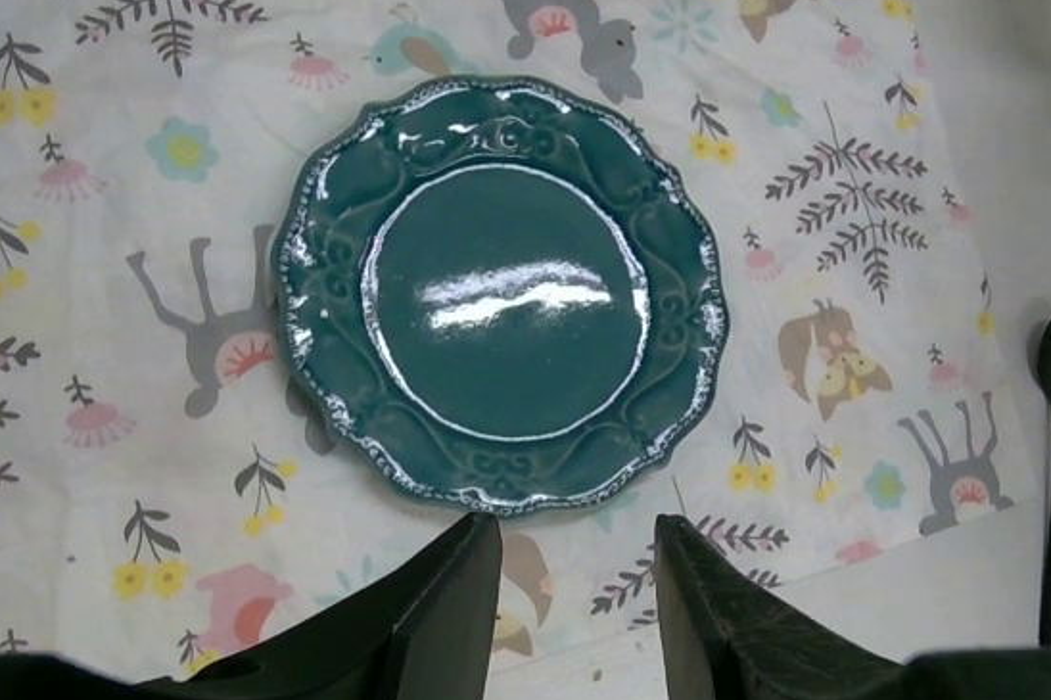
Do you know how wide the plate at column 505, row 315 is? Roughly is fine. Reply in plain English.
The estimated width of the plate at column 505, row 315 is 203 millimeters.
please estimate depth for the plate at column 505, row 315
Roughly is fine. Reply in plain English.
The estimated depth of the plate at column 505, row 315 from the camera is 348 millimeters.
